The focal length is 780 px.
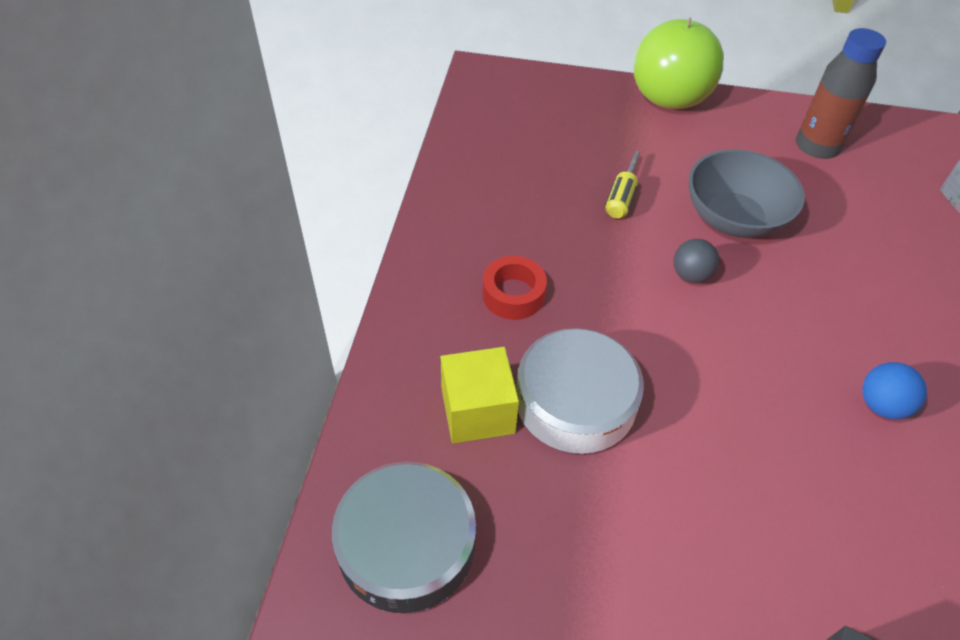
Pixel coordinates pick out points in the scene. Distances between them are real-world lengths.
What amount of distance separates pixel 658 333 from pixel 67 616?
0.546 m

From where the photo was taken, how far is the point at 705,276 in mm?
603

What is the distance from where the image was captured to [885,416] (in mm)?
537

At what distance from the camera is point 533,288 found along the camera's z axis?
59.2 centimetres

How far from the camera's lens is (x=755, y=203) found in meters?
0.675

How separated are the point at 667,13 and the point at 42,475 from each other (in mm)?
2020

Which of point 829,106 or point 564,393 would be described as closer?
point 564,393

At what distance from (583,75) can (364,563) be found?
21.33 inches

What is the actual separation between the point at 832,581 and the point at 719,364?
0.541 ft

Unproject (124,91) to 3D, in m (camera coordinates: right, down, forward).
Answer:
(-0.284, -0.183, 0.627)

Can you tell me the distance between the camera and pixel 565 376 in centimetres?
52.6

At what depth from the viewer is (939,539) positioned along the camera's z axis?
1.635 ft

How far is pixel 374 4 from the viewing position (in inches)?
84.80

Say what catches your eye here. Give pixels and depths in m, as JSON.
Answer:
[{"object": "screwdriver", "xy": [622, 192], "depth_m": 0.657}, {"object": "can", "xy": [404, 537], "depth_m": 0.455}]

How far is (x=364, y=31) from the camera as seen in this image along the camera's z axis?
2075 mm

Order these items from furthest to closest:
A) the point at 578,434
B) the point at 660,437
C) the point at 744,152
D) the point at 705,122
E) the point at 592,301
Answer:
the point at 705,122, the point at 744,152, the point at 592,301, the point at 660,437, the point at 578,434

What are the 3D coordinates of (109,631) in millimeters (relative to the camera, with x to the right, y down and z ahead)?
(-349, 294, 738)

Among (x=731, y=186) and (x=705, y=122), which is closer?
(x=731, y=186)
